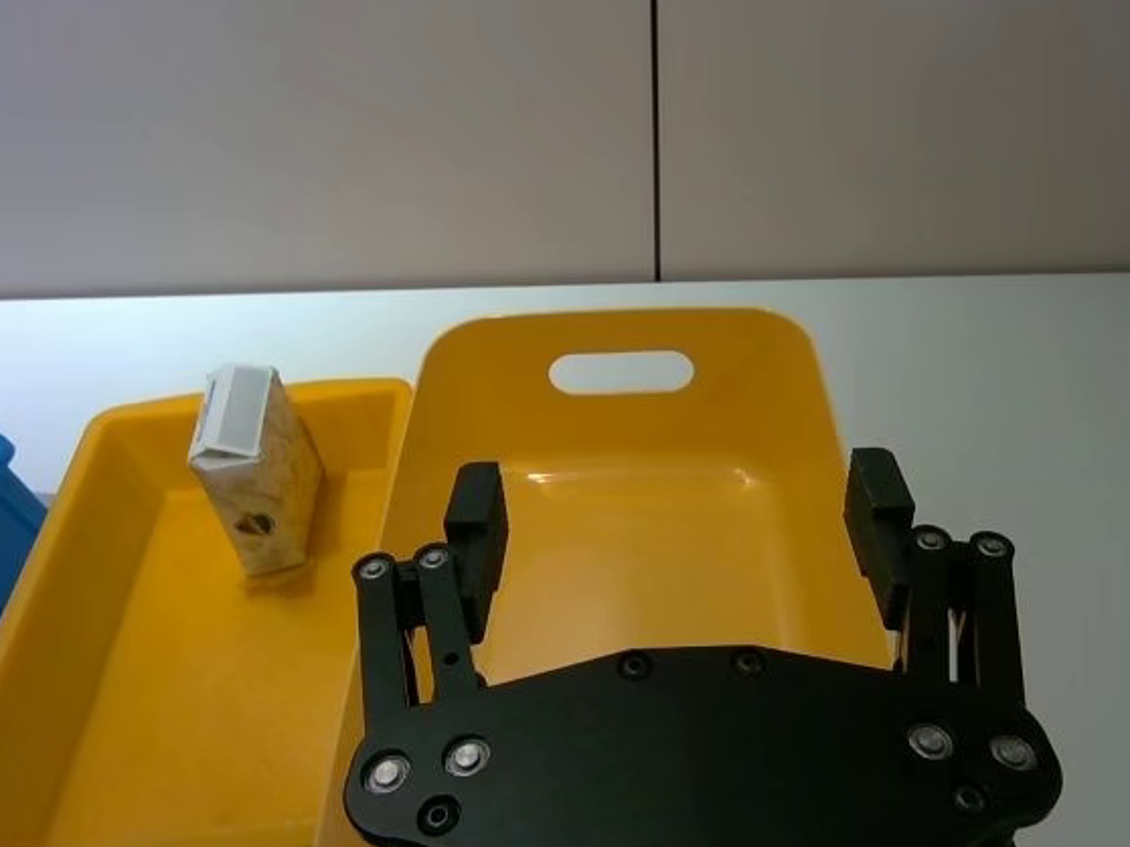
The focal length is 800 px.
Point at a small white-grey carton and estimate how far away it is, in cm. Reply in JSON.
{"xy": [260, 475], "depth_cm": 40.9}
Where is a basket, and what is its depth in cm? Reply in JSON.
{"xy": [620, 373], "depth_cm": 57.6}
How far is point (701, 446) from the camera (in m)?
0.512
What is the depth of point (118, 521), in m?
0.456
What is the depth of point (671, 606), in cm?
45.4
